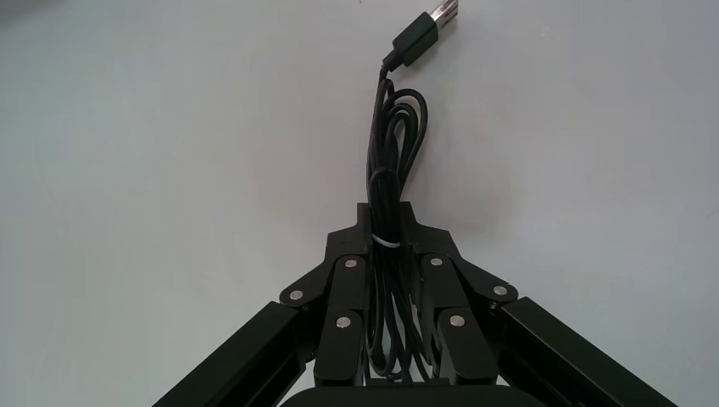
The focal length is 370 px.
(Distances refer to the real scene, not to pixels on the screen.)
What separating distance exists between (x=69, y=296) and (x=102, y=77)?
0.14m

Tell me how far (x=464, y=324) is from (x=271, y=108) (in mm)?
144

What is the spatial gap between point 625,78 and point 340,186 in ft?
0.43

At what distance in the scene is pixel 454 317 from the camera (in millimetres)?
95

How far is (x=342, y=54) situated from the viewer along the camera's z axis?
17.7cm

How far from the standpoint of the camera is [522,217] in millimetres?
169

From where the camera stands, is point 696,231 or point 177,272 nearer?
point 696,231

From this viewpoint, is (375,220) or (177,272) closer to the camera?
(375,220)

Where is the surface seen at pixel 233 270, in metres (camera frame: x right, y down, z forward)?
(-0.071, 0.035, 0.206)

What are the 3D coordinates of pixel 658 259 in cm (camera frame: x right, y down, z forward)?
(13.0, 2.2, 15.9)

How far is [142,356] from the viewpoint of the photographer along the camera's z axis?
0.23 metres

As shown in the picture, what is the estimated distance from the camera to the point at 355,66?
0.18 meters

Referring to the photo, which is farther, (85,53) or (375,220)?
(85,53)

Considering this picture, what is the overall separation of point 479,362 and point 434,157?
0.11 m

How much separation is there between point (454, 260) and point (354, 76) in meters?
0.10

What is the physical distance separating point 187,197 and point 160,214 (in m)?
0.02

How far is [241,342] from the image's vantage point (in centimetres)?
9.1

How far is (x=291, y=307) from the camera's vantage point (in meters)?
0.10

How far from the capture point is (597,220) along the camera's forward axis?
0.16 metres

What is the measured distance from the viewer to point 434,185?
0.18 meters

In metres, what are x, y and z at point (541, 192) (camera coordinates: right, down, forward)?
(0.082, -0.007, 0.166)
